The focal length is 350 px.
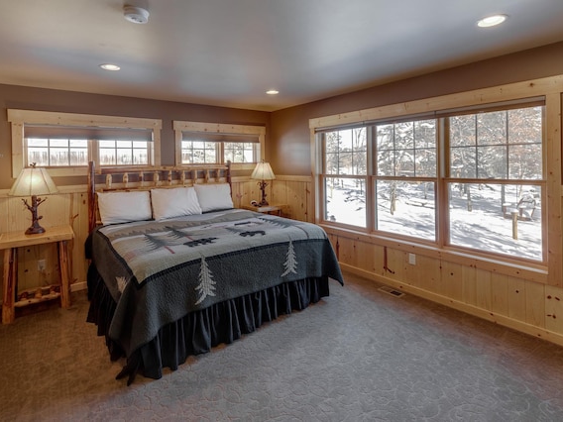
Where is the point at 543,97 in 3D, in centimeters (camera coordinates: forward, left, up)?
(266, -201, 87)

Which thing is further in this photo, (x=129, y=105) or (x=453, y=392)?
(x=129, y=105)

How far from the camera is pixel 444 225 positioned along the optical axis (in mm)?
3457

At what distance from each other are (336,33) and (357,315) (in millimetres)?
2351

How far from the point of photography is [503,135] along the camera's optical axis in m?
2.97

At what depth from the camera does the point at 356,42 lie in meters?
2.56

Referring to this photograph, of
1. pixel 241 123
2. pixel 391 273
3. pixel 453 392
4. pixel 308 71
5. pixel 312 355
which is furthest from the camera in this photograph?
pixel 241 123

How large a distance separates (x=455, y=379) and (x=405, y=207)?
6.53ft

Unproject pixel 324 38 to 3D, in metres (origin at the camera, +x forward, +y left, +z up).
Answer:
(2.47, -0.31, 1.24)

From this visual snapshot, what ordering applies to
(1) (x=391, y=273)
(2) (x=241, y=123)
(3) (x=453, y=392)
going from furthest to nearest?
(2) (x=241, y=123)
(1) (x=391, y=273)
(3) (x=453, y=392)

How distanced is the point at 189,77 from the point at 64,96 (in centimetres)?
150

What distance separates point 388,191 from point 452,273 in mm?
1146

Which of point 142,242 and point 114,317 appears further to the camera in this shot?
point 142,242

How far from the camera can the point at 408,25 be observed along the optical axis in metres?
2.28

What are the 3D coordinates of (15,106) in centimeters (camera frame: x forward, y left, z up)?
(353, 273, 107)

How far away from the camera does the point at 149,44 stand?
2.52 m

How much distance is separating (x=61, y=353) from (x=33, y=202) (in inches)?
64.6

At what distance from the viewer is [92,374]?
2327mm

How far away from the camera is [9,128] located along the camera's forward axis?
139 inches

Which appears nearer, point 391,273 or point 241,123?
point 391,273

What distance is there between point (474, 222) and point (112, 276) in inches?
127

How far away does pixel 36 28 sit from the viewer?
2.21 metres

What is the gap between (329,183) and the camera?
4766 millimetres
